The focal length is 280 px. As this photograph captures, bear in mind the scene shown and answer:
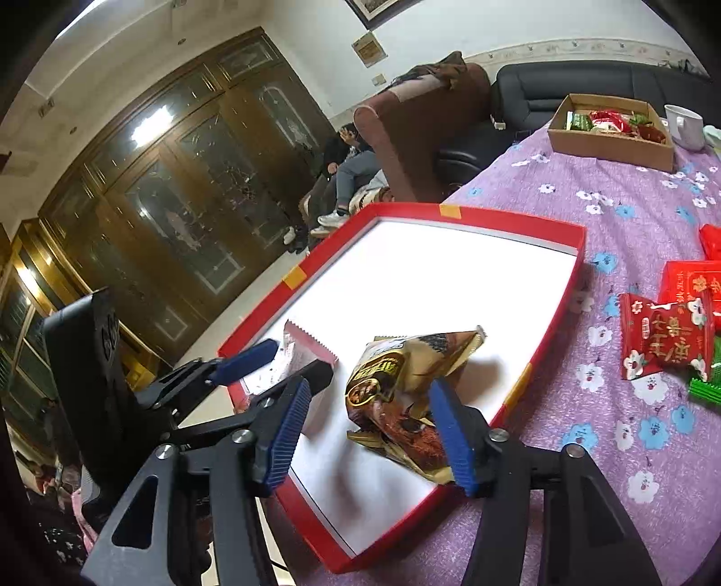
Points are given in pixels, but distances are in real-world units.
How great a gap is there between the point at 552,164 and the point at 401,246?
0.776 ft

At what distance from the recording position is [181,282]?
240.8 centimetres

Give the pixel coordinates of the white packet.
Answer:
(302, 356)

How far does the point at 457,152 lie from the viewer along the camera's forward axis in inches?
42.88

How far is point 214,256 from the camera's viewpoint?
2.541 meters

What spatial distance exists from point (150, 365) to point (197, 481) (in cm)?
326.4

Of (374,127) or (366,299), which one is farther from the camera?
(374,127)

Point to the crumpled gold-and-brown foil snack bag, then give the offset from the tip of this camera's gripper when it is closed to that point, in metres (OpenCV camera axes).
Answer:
(401, 397), offset (0.015, 0.004, -0.004)

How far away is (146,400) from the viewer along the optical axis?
0.128 m

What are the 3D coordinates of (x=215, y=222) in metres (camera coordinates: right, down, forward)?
(-1.557, -0.897, 2.432)

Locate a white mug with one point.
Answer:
[685, 126]

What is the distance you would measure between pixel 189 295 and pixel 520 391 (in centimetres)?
308.6

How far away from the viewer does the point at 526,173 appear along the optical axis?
273 mm

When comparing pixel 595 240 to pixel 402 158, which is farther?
pixel 402 158

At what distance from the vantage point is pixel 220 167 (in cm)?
225.2

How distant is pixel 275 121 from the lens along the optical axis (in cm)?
236.2

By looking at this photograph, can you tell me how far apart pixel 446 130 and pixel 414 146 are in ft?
0.757

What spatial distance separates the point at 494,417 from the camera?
4.16 inches

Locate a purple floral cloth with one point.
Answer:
(631, 199)

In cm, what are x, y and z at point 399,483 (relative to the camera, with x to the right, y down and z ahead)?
(1.7, 9.4, 12.9)

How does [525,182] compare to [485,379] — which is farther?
[525,182]
